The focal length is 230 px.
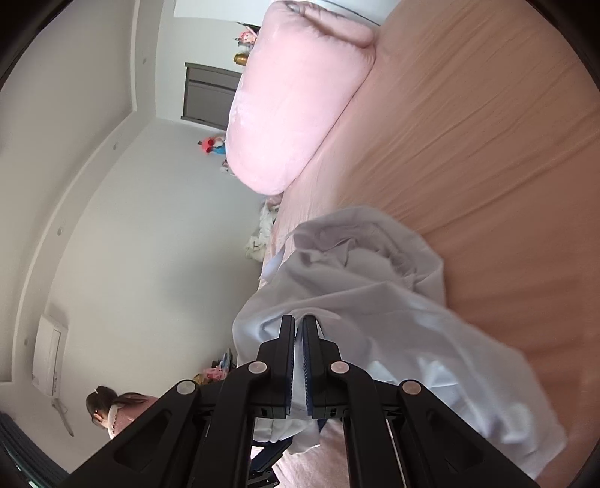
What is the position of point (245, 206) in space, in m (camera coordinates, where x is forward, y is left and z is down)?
(2.215, 0.529, -0.568)

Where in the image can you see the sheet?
(487, 149)

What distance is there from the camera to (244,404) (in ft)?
0.182

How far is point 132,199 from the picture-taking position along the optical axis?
1.772 m

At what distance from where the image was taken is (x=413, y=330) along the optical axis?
0.366ft

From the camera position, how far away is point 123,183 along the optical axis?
1.778 meters

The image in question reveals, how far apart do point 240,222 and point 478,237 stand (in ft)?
7.075

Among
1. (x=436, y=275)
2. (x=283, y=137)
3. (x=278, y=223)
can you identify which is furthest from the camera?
(x=278, y=223)

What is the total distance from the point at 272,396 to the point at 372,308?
8.2 cm

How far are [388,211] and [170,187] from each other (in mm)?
2313

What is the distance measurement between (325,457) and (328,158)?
1.995ft

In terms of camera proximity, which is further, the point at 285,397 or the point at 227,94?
the point at 227,94

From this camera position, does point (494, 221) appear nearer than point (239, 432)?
No

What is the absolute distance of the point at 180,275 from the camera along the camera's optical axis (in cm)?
175.2

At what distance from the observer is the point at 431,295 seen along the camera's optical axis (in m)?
0.134

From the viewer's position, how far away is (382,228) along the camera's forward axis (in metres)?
0.189

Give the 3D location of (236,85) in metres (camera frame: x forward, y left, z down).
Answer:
(1.831, 0.657, -1.845)

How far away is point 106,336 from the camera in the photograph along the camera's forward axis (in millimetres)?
1329

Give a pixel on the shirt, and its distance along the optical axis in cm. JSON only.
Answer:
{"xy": [375, 300], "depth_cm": 12.8}
